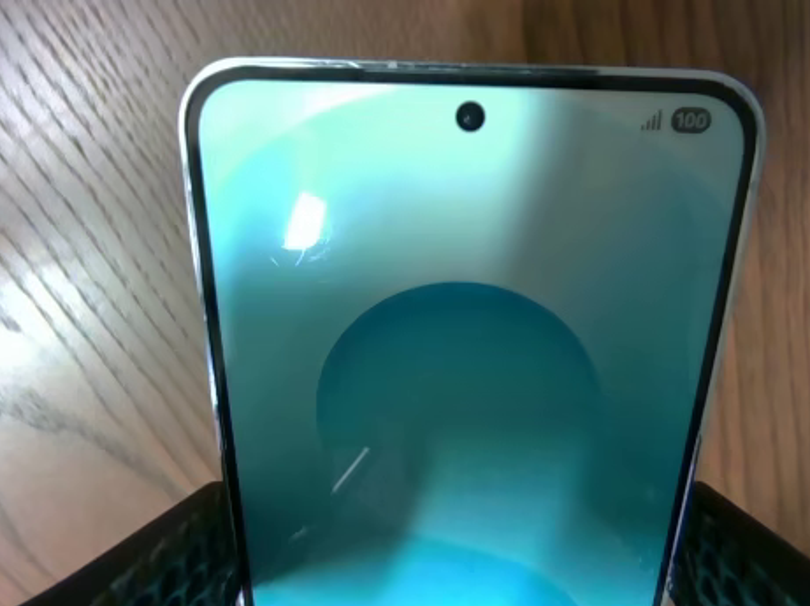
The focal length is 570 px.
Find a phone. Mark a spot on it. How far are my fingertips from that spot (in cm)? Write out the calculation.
Where the fingertips would meet: pixel (441, 519), depth ≈ 9.5 cm
Phone: pixel (468, 222), depth ≈ 7.5 cm
Forward = object depth − fingertip depth = 7.5 − 9.5 = -2.0 cm
Right of the fingertips ≈ 0.4 cm
Down from the fingertips ≈ -4.6 cm
Straight-line distance = √(forward² + right² + down²) = √((-2.0)² + 0.4² + (-4.6)²) = 5.0 cm
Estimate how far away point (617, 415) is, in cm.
8.3
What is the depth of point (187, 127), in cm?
7.2
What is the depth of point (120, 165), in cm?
17.3
